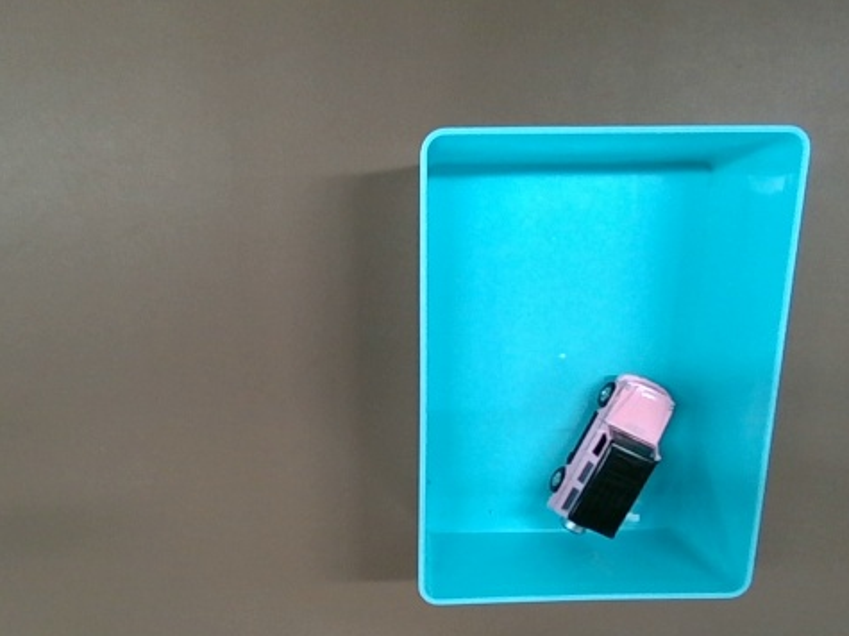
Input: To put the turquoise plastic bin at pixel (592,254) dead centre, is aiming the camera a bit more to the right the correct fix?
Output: Yes
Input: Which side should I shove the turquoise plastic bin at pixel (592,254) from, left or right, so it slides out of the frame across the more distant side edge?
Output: Right
